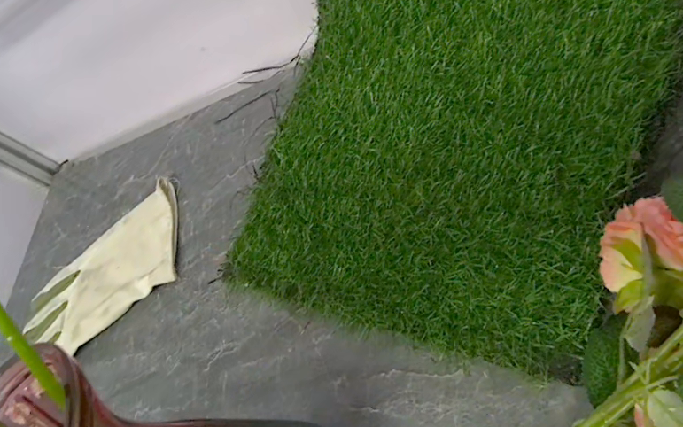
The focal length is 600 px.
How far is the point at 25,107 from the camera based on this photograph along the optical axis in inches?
31.52

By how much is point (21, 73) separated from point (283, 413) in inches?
21.92

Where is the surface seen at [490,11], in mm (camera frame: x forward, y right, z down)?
(439, 112, -143)

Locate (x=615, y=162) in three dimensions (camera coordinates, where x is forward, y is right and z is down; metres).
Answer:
(0.345, 0.159, -0.029)

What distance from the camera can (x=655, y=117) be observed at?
0.347 meters

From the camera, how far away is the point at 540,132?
382 mm

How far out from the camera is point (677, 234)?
0.909 ft

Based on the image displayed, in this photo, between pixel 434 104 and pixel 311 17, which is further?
pixel 311 17

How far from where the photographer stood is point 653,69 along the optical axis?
353 millimetres

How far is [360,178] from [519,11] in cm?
16.5

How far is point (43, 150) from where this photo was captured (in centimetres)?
88.2

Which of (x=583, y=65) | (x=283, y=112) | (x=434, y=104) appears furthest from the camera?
(x=283, y=112)

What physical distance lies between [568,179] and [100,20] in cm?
52.5

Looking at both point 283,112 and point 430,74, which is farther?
point 283,112

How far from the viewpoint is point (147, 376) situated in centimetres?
55.9

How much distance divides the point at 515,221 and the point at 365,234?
11.9 centimetres

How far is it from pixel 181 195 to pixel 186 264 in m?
0.088

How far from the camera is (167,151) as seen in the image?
2.308 ft

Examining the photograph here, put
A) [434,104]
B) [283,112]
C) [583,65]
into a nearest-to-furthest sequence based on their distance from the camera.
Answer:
[583,65], [434,104], [283,112]

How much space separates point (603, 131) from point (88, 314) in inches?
21.03

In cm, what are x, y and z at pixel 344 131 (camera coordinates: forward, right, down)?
(49.8, 0.3, -6.6)

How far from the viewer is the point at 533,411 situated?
0.343 m
